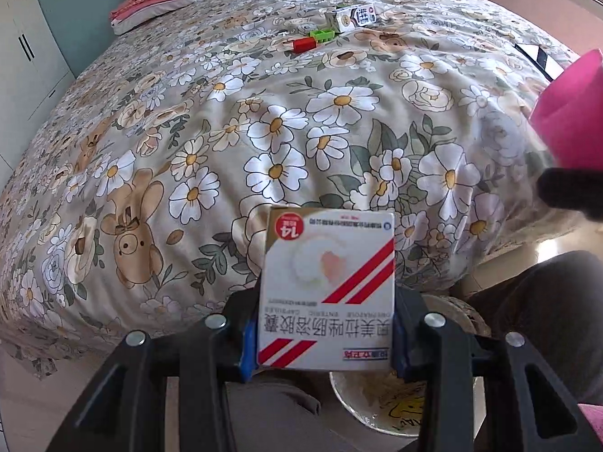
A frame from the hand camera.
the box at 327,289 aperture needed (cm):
4.3
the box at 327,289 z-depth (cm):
8.3
